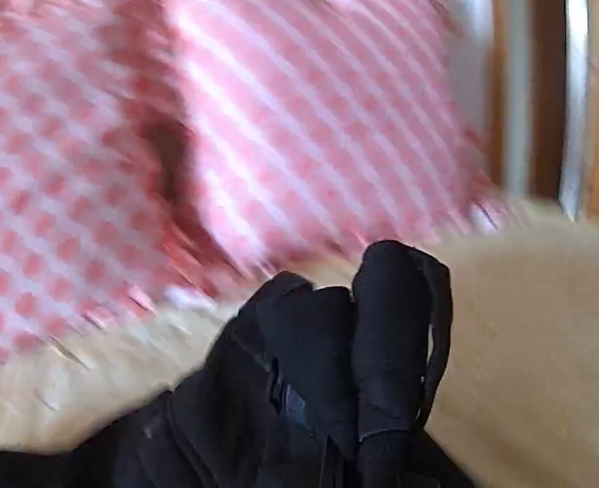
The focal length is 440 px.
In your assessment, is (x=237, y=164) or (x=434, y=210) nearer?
(x=237, y=164)

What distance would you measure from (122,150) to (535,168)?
2.656 metres

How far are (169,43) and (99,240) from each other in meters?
0.255

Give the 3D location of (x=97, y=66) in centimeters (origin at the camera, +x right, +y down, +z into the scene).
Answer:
(-23.6, -21.4, 44.3)

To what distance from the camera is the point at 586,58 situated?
132.9 centimetres

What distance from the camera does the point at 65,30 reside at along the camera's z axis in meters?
0.421

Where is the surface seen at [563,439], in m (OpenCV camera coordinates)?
(0.171, 0.122, 0.226)

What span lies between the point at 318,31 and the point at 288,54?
0.173ft

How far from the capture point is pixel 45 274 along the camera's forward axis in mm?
418

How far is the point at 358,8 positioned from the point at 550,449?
21.32 inches

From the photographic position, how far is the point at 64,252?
0.428 m

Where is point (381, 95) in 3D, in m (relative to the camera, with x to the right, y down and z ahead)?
(0.095, -0.188, 0.520)

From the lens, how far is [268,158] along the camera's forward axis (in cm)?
49.7

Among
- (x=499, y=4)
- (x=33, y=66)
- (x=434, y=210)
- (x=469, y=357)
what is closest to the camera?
(x=469, y=357)

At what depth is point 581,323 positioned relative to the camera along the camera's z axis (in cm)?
34.3

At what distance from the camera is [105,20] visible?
441mm

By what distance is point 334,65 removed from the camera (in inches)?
19.63

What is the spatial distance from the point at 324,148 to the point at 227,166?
0.375 feet

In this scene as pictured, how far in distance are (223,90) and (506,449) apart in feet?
1.511

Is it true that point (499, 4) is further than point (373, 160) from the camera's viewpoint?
Yes

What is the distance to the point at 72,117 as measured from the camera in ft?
1.422

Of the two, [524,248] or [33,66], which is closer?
[33,66]

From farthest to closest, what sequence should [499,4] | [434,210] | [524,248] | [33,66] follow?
[499,4], [434,210], [524,248], [33,66]
